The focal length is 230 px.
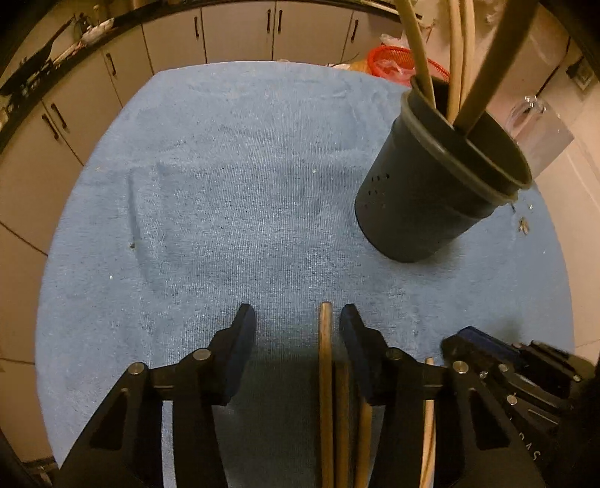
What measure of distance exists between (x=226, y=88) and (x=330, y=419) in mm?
320

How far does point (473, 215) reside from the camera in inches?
3.52

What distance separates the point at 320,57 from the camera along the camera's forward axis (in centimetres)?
90.2

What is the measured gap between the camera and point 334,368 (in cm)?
12.0

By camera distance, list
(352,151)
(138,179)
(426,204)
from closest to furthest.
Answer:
(426,204)
(138,179)
(352,151)

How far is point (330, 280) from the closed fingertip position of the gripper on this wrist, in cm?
2.7

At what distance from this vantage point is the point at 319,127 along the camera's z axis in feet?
0.636

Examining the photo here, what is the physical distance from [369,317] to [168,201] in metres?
0.159

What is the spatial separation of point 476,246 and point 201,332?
23.1cm

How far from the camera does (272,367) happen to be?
0.116 m

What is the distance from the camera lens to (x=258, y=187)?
159 millimetres

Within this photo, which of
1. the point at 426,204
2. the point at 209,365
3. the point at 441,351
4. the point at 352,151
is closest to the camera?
the point at 209,365

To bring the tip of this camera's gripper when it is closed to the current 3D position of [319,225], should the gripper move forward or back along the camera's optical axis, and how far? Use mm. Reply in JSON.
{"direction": "forward", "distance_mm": 22}

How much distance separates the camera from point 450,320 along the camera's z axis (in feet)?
0.451

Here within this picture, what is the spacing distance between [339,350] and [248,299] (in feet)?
0.199

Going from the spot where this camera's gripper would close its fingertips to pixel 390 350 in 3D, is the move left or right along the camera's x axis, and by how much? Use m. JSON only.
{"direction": "right", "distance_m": 0.036}

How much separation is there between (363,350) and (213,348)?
6.0 centimetres

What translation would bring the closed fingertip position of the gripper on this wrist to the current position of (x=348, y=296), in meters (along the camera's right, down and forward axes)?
(0.031, -0.007, 0.006)

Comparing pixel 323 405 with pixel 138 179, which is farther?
pixel 138 179

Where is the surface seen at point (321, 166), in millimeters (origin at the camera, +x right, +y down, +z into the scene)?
(18, -66, 174)

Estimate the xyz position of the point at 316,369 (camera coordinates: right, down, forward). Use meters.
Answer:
(0.010, 0.067, 0.118)

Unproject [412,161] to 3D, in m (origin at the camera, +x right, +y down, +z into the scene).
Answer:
(0.052, -0.041, 0.091)

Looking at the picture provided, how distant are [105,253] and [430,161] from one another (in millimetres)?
206

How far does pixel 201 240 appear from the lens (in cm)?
13.9

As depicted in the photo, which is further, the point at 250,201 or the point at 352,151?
the point at 352,151

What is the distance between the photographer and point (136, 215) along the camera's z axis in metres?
0.139

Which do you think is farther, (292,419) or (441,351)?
(441,351)
